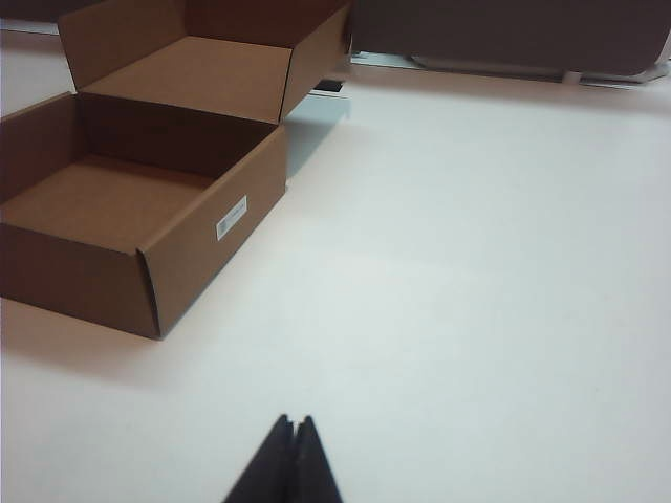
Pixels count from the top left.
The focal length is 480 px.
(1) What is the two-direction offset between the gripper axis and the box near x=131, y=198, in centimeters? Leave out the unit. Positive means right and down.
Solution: (-16.2, 8.0)
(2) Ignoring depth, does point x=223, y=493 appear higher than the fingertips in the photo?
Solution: no
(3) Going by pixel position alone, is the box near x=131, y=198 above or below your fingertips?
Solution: above
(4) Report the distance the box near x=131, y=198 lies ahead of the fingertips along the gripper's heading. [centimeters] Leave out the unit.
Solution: 27.6
